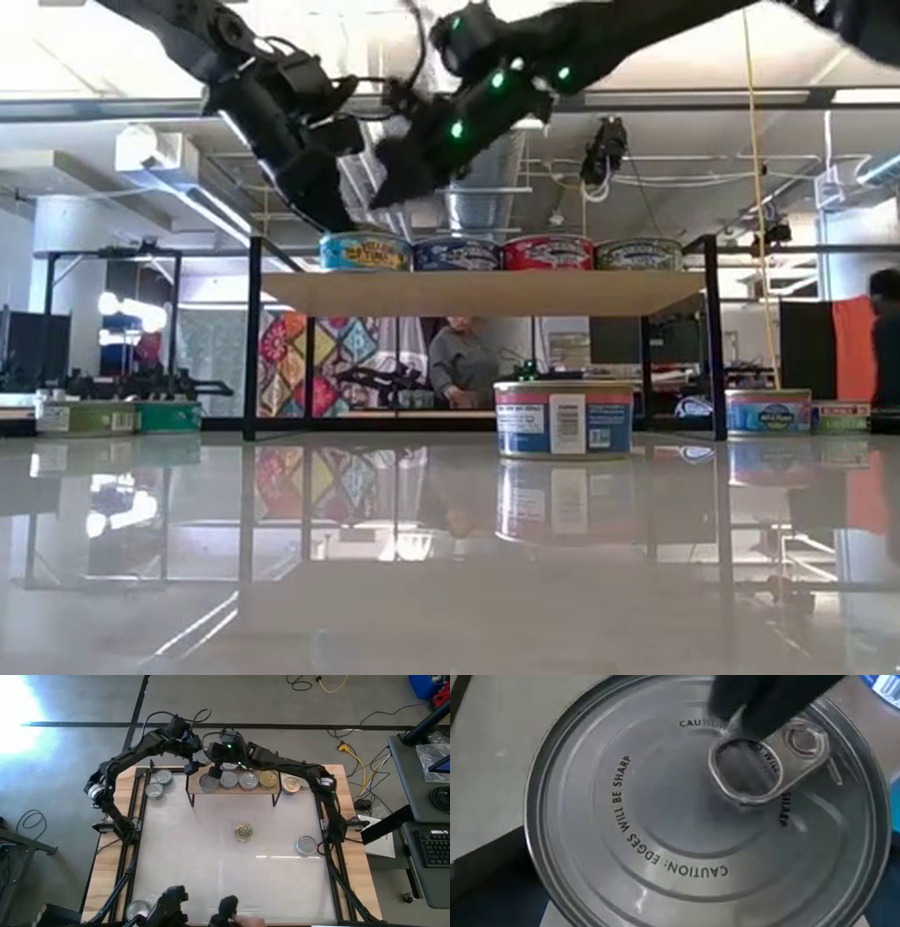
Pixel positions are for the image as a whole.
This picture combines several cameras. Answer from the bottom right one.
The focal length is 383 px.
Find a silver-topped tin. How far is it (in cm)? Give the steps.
Location: (711, 803)
Opposite edges: (525, 814), (887, 814)
Apparent span = 887 - 525 = 362 px
True span ≈ 8.0 cm
Distance from the camera = focal length · true span / apparent span = 383 · 8.0 / 362 = 8.5 cm
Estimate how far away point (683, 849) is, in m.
0.08
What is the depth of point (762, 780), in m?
0.08
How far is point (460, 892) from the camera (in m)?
0.06
